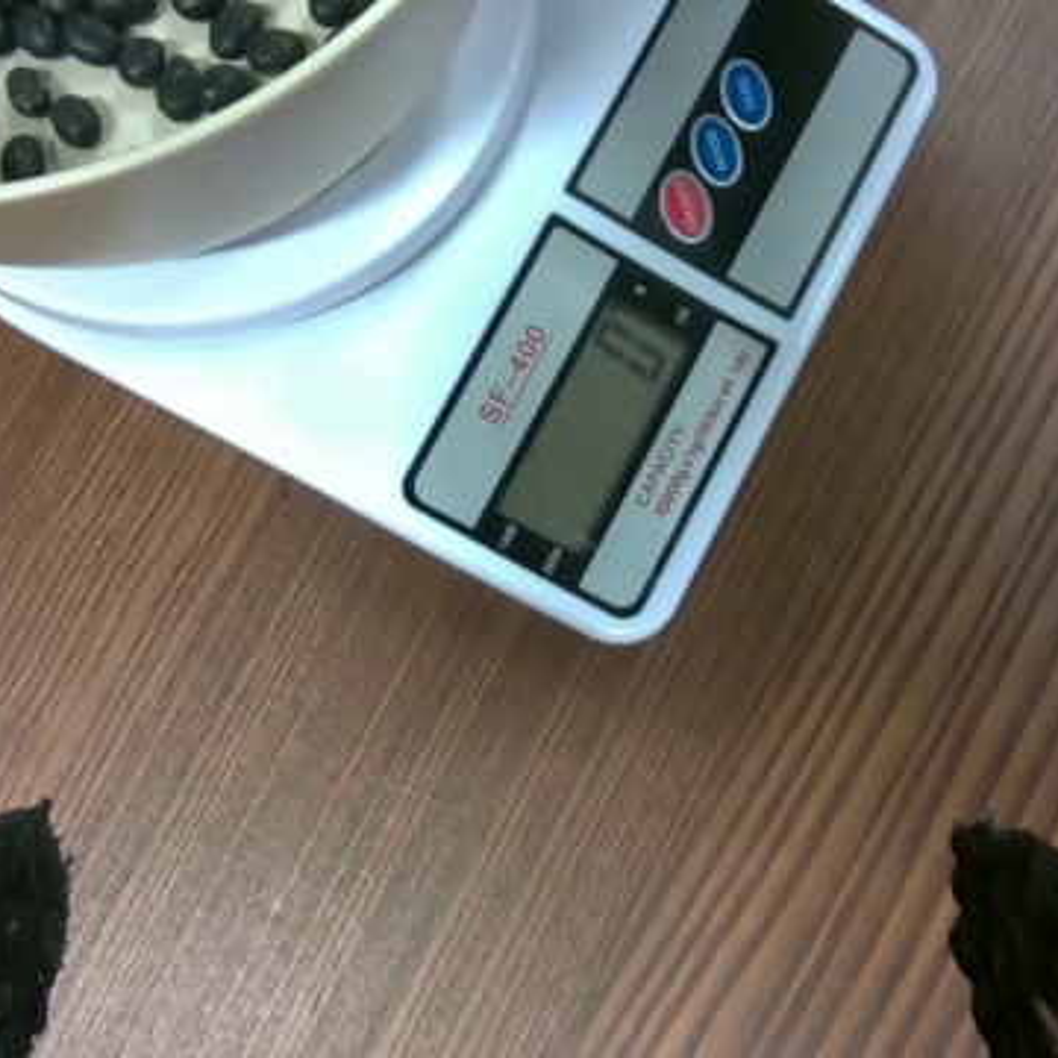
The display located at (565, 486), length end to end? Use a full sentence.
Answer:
Tip to tip, the display located at (565, 486) measures about 51 mm.
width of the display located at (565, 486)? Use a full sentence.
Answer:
The physical width of the display located at (565, 486) comes out to 20 mm.
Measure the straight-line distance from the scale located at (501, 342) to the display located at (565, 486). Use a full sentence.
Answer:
Going straight from the scale located at (501, 342) to the display located at (565, 486) covers 33 mm.
